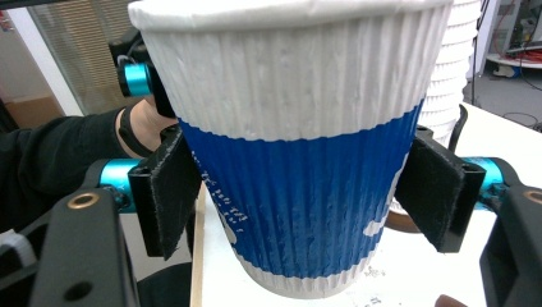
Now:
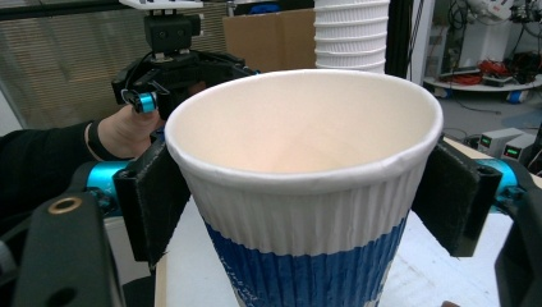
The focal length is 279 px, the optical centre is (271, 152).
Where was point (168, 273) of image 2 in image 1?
[207, 268]
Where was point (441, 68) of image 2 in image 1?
[510, 42]
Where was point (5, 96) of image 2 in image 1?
[63, 75]
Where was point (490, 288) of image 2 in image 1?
out of view
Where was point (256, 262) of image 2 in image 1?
on the gripper
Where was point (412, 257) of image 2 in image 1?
hidden
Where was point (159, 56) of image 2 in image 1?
hidden
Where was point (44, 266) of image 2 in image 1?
on the gripper
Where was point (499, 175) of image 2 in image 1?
on the gripper
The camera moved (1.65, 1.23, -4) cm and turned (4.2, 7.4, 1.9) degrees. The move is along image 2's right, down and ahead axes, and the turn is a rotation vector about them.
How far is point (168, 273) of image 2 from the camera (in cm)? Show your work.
Same point in image 1: (207, 268)
Lens distortion: small
Without the rotation = (207, 268) rotated by (-4.2, -7.4, -1.9) degrees = (169, 301)
Parallax in y = 301 - 273 = 28 px
Pixels from centre = 301 - 152 = 149 px
Depth = (focal length * move down - pixels from centre * move ahead) / parallax = (279 * 1.23 - 149 * (-4)) / 28 = (343.17 - (-596)) / 28 = 939.17 / 28 = 33.5 cm
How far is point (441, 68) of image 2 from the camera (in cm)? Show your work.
Same point in image 1: (510, 42)
Lens distortion: small
Without the rotation = (510, 42) rotated by (-4.2, -7.4, -1.9) degrees = (446, 67)
Parallax in x = 446 - 441 = 5 px, too small to triangulate
Estimated depth: about 269.5 cm
